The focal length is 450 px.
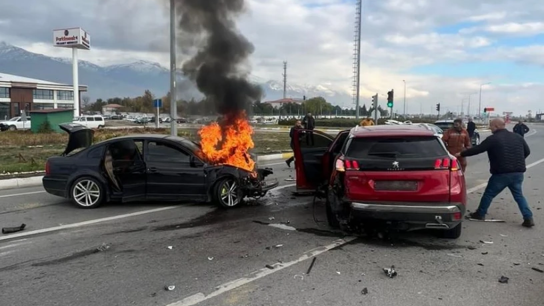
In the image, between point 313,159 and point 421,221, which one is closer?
point 421,221

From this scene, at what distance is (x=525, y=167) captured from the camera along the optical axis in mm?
6624

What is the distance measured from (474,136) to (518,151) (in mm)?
17307

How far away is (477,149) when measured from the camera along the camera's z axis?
262 inches

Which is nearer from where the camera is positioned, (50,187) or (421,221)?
(421,221)

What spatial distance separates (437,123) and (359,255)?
2319 centimetres

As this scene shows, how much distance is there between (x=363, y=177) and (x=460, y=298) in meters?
1.88

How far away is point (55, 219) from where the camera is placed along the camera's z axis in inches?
268

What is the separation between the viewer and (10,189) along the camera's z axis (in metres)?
10.2

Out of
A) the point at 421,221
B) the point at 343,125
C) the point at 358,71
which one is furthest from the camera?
the point at 343,125

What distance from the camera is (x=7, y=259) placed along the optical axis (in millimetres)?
4890

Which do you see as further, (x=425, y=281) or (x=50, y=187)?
(x=50, y=187)

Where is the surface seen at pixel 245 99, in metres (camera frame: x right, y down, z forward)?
(-0.67, -1.31, 10.92)

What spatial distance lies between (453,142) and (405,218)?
4.82m

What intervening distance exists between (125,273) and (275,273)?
4.98 feet

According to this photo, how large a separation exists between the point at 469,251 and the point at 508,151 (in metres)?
2.01

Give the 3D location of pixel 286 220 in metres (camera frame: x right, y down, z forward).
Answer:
(0.22, 1.03, 6.83)

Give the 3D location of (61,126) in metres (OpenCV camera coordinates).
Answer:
(-3.88, -0.49, 8.11)

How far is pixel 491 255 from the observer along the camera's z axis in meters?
5.24

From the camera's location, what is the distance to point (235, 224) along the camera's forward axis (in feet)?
21.4

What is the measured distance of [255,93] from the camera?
11360 millimetres

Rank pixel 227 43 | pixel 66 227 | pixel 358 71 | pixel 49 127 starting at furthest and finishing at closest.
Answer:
pixel 358 71, pixel 49 127, pixel 227 43, pixel 66 227

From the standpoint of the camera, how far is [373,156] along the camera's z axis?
5.60 metres
